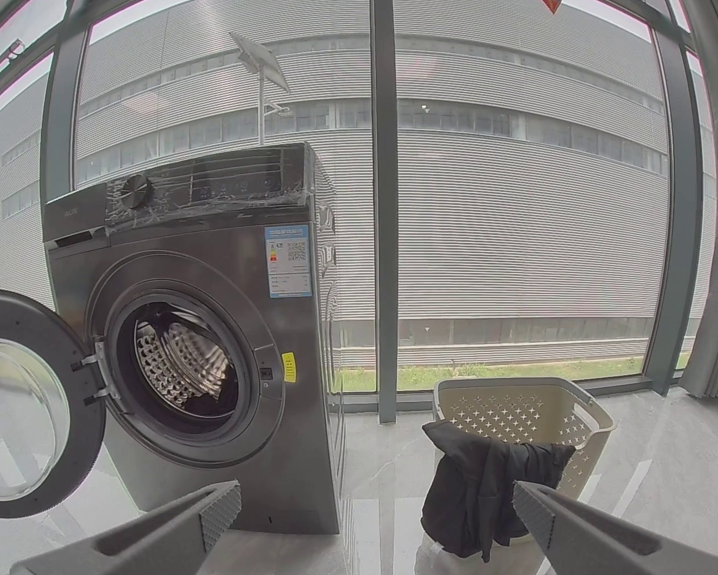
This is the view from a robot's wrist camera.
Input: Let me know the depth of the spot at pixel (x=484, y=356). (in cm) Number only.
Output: 117.0
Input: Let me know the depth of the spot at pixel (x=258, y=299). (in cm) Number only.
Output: 46.1
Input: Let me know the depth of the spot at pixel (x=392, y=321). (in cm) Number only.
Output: 99.8
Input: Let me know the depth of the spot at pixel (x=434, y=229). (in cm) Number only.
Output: 108.6
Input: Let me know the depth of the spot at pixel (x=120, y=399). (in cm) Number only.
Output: 51.0
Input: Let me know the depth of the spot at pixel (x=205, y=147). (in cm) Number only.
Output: 102.4
